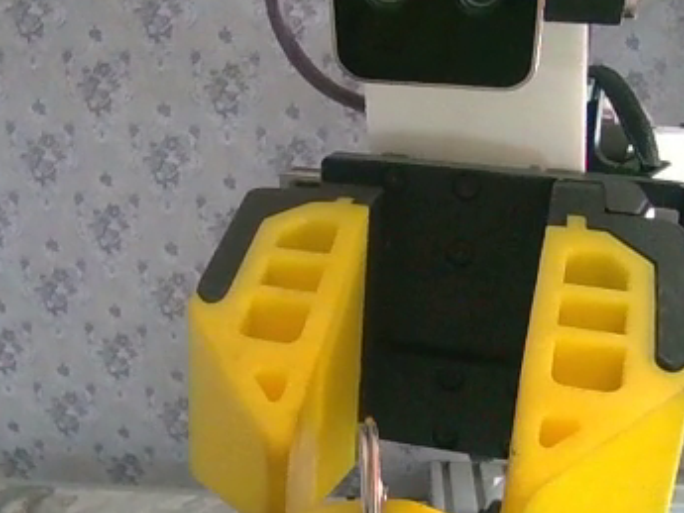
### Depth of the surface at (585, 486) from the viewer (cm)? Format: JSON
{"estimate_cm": 10.5}

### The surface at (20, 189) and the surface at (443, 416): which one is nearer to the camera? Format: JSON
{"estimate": "surface at (443, 416)"}

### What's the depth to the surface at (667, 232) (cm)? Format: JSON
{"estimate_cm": 14.4}

